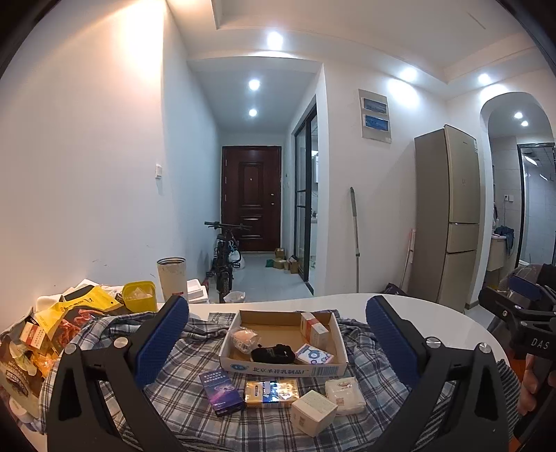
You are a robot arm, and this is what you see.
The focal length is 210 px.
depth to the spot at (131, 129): 32.4 in
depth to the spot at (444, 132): 48.4 in
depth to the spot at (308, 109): 86.8 in
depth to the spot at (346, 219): 66.8 in
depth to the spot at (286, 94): 89.9 in
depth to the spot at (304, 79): 74.1 in
